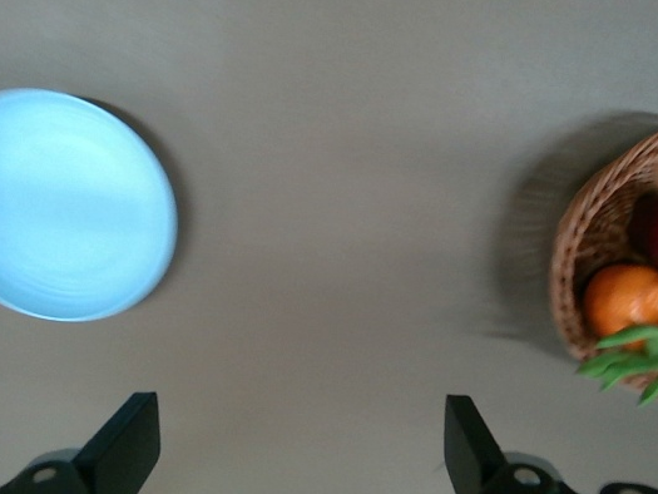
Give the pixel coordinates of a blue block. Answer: Not in frame
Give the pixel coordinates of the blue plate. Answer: [50, 202]
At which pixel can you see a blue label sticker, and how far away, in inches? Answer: Blue label sticker not found
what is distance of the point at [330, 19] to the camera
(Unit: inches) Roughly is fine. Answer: Roughly 15 in
